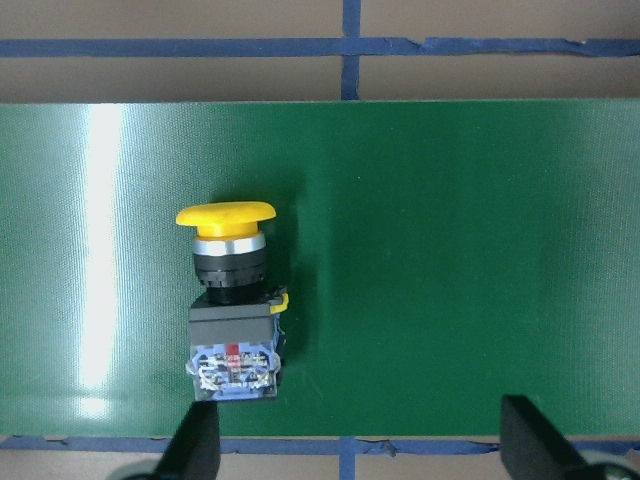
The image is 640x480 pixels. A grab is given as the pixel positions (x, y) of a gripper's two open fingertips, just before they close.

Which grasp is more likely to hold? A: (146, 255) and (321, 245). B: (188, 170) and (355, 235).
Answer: A

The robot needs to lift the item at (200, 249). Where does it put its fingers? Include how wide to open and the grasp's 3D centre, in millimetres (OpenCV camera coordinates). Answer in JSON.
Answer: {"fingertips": [[175, 300], [312, 282]], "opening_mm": 59, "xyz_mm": [-33, 22, 198]}

